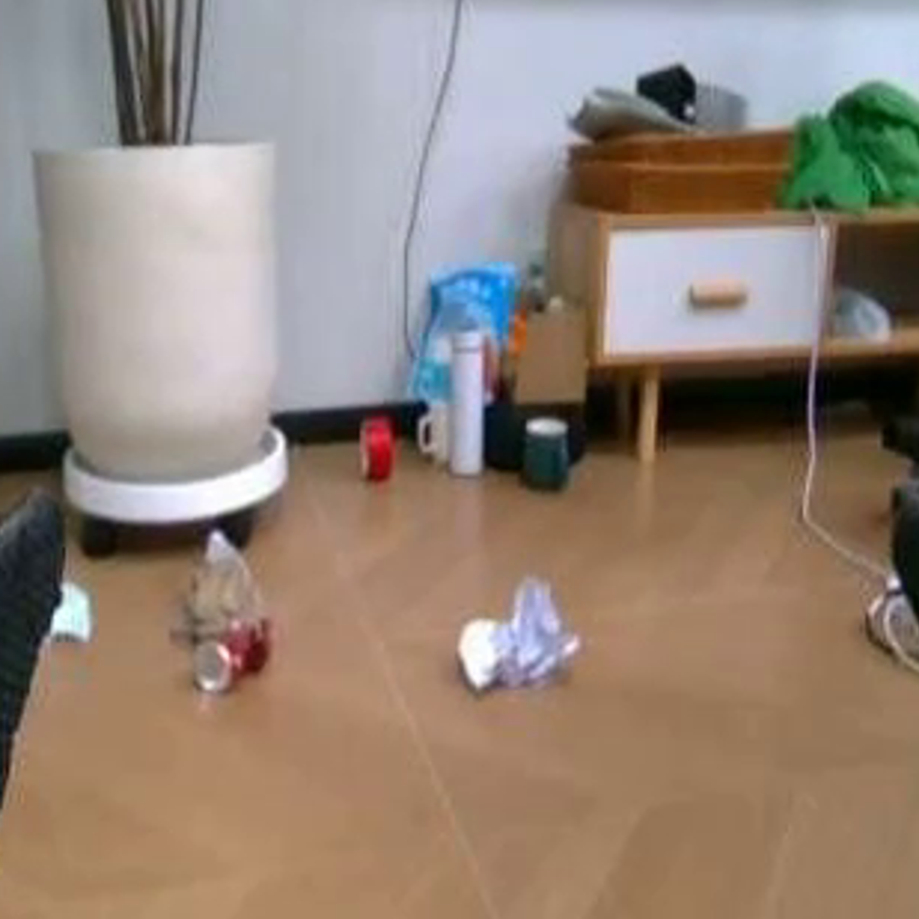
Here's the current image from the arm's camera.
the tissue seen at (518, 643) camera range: 4 feet.
